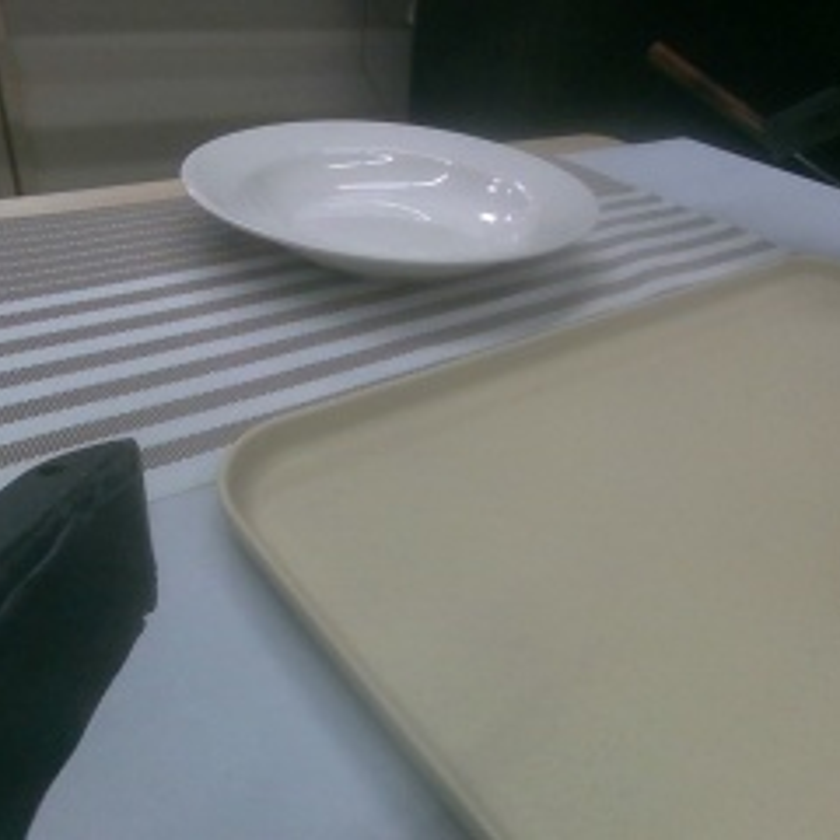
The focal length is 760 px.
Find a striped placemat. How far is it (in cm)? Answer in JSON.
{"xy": [120, 323], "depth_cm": 31.3}
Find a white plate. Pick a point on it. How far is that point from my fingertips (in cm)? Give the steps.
Where the fingertips would meet: at (492, 470), depth: about 11.4 cm
White plate: at (393, 201), depth: about 44.9 cm
Forward = object depth - fingertip depth = 44.9 - 11.4 = 33.5 cm
Right of the fingertips: about -3.0 cm
Down from the fingertips: about -13.7 cm
Total distance = sqrt(forward^2 + right^2 + down^2) = sqrt(33.5^2 + (-3.0)^2 + (-13.7)^2) = 36.3 cm
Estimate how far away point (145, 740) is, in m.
0.167
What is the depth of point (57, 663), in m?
0.071
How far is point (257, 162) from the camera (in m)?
0.420
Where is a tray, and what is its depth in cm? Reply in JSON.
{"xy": [547, 526], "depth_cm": 23.4}
